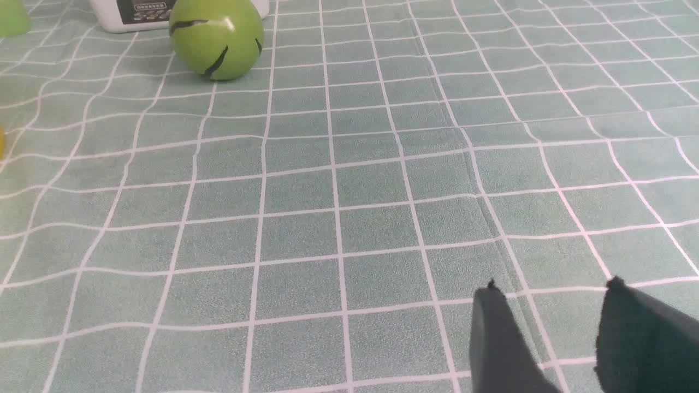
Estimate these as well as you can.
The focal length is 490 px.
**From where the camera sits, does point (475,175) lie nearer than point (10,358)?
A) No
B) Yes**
A) No

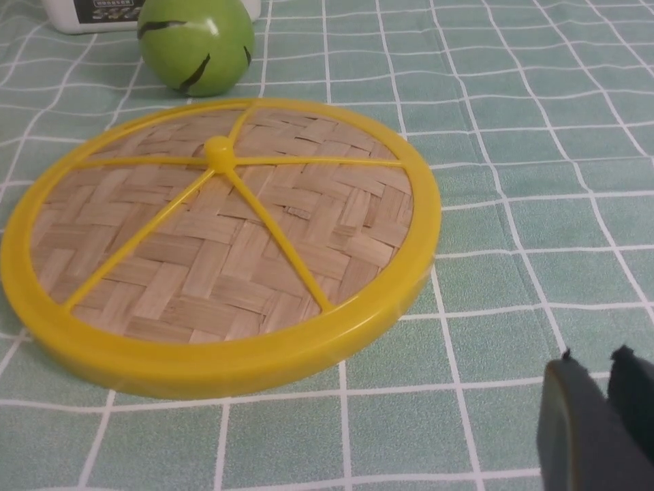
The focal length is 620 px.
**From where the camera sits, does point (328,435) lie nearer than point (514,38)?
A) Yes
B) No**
A) Yes

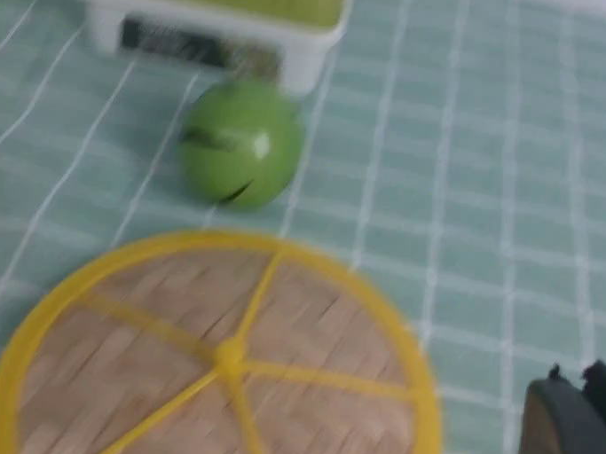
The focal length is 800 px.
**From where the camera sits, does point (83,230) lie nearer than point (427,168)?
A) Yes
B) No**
A) Yes

